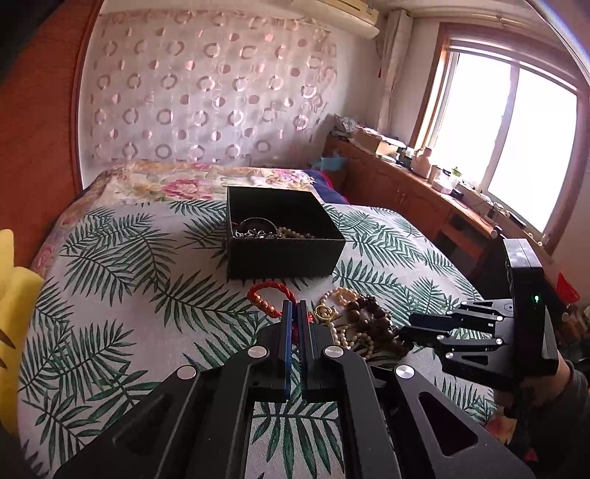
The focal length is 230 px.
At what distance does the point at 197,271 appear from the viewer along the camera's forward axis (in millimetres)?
239

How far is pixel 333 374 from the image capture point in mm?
72

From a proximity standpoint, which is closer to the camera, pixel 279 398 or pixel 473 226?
pixel 279 398

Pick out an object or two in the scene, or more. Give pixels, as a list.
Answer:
- open black box [280,236]

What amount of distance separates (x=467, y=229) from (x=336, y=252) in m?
1.216

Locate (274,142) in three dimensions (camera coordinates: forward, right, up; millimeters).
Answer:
(1974, -186, 1028)

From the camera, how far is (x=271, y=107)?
1.749 metres

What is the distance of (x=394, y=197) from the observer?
4.909 ft

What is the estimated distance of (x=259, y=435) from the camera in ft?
0.405

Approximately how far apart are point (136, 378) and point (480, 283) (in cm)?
98.2

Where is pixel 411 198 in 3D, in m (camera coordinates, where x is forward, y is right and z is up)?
(1.365, 0.794, 0.355)

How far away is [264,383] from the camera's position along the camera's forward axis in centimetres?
6.7

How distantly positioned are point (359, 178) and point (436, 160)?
0.680 m

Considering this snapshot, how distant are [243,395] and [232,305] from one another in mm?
166

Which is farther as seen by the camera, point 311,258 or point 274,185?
point 274,185

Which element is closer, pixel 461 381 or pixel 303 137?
pixel 461 381

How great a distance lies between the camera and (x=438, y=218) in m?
1.192

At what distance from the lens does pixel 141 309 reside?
0.589 feet
